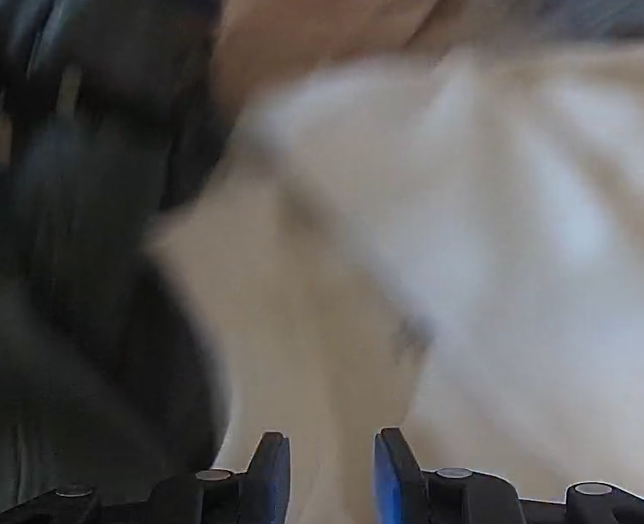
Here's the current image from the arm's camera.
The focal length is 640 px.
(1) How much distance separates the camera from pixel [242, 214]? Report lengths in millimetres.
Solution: 308 millimetres.
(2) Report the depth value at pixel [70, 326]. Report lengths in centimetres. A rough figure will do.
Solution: 26 centimetres.
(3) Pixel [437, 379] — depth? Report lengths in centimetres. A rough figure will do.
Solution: 26 centimetres.
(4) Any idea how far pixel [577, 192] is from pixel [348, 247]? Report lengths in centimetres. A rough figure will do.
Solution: 11 centimetres.
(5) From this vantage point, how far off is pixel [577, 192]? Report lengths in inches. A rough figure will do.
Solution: 11 inches.
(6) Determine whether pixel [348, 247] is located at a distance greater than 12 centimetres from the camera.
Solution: Yes.
